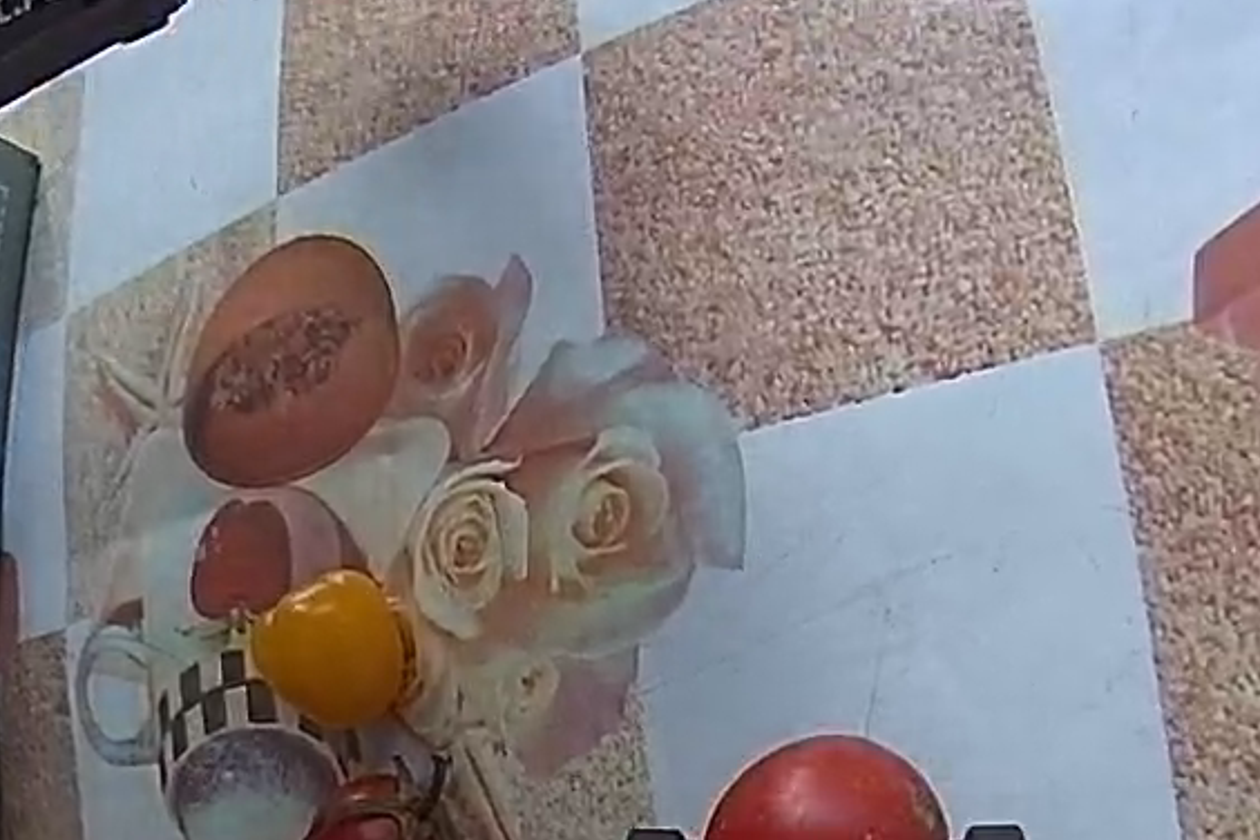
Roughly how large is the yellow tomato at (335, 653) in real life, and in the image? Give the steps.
True size ~ 2.1 cm
Edges: (301, 585), (369, 721)
Apparent size = sqrt((369 - 301)**2 + (721 - 585)**2) = 152 px
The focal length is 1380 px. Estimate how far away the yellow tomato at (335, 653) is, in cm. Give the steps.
Depth = focal length * true size / apparent size = 1380 * 2.1 / 152 = 19.1 cm
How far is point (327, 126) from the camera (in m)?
0.216
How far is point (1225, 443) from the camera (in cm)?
14.5
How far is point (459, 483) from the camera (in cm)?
19.3
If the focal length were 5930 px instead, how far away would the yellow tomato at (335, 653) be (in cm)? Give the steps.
Depth = focal length * true size / apparent size = 5930 * 2.1 / 152 = 81.9 cm
